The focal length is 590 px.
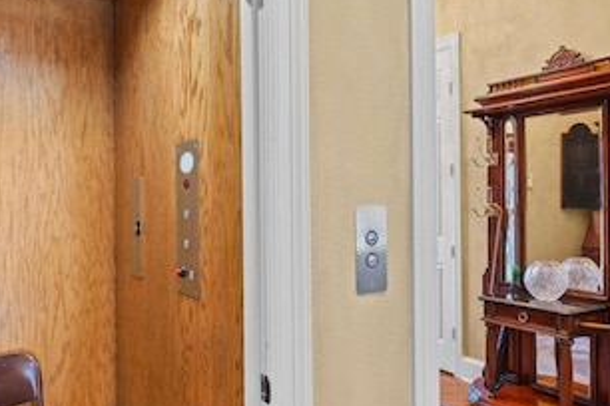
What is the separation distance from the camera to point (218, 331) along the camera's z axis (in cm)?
145

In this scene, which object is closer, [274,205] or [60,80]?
[274,205]

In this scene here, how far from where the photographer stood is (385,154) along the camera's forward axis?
1.28 meters

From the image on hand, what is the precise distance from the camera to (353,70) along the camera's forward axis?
4.10ft

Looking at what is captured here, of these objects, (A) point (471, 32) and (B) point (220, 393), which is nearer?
(B) point (220, 393)

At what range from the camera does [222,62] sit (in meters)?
1.42

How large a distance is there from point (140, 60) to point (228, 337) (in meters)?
1.15

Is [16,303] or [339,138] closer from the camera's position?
[339,138]

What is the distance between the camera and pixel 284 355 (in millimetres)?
1148

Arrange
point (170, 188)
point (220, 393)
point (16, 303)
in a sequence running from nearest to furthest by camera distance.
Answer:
point (220, 393)
point (170, 188)
point (16, 303)

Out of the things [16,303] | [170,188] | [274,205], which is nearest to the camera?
[274,205]

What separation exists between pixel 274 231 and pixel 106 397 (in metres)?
1.64

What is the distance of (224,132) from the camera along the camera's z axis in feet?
4.65

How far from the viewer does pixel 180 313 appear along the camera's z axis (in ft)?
5.62

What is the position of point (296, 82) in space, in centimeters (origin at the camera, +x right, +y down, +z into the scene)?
(-2, -24, 117)

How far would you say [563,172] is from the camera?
10.8ft

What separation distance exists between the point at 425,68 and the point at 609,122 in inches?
87.1

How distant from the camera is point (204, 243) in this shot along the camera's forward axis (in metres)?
1.54

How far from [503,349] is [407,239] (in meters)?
2.48

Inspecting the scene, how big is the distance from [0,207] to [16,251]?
175 millimetres

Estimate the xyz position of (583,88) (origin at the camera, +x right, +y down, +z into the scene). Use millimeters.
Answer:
(1470, -602, 3121)

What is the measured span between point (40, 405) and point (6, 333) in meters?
0.31

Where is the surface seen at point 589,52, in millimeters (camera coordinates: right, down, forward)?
(1599, -842, 3329)
